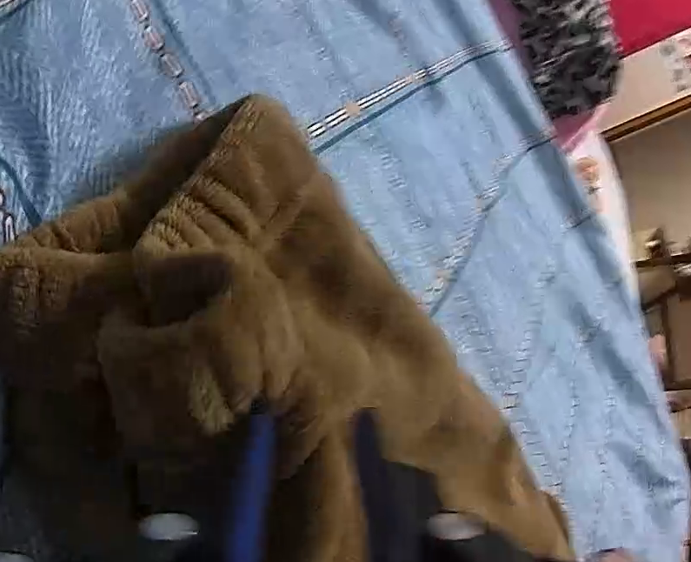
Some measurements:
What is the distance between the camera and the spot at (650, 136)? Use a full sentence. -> The picture puts the spot at (650, 136) at a depth of 527.2 centimeters.
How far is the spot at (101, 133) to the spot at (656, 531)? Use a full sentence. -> The spot at (101, 133) and the spot at (656, 531) sit about 101.8 centimeters from each other.
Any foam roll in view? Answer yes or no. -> no
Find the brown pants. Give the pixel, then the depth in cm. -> (284, 375), 12.8 centimeters
